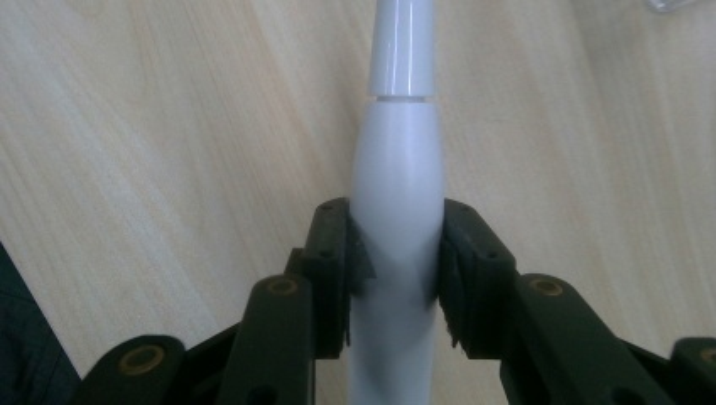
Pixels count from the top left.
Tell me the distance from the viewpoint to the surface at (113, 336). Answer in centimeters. 13.3
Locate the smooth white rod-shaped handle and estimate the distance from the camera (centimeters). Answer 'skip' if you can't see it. (397, 152), 8.1 centimetres
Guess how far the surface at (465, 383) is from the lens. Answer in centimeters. 14.5
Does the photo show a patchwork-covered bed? No.
